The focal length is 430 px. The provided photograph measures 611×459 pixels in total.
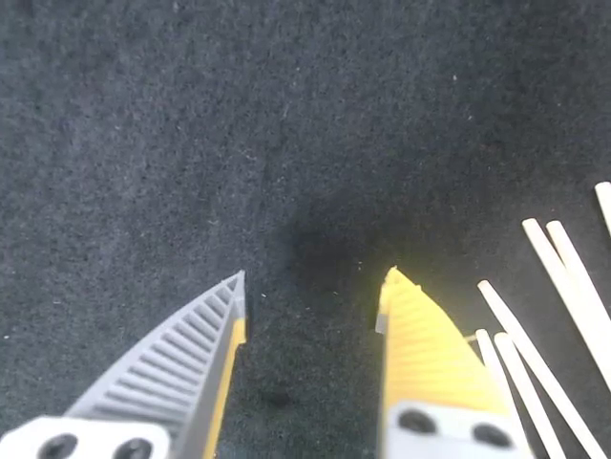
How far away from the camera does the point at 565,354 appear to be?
0.17 meters

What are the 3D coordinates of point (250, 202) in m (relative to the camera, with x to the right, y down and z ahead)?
(-0.014, -0.007, 0.139)

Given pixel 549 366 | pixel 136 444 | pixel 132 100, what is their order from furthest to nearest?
pixel 549 366, pixel 132 100, pixel 136 444

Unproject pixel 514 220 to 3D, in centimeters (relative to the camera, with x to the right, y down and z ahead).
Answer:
(7.4, -0.1, 14.6)

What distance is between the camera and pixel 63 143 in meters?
0.13

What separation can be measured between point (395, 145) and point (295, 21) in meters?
0.05

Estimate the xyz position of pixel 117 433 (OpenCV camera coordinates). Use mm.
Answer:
(-27, 32, 66)

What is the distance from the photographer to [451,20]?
0.418ft

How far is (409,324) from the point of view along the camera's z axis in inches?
4.16

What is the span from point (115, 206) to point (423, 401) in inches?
4.11

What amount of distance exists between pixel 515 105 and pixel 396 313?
7.7 cm

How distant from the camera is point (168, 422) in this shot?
7.2 centimetres

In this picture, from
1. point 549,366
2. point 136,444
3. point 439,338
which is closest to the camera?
point 136,444

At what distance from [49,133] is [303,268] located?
0.09 m

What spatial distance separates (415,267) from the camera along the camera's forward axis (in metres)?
0.15

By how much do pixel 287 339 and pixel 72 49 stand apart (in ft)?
0.37

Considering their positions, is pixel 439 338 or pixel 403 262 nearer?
pixel 439 338

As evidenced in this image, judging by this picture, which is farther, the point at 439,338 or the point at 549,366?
the point at 549,366

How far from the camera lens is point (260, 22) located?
0.408ft

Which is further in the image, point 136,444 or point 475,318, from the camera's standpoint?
point 475,318

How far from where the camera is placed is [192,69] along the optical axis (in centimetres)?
12.7

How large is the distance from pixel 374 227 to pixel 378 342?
4.4cm

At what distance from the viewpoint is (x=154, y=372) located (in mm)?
82
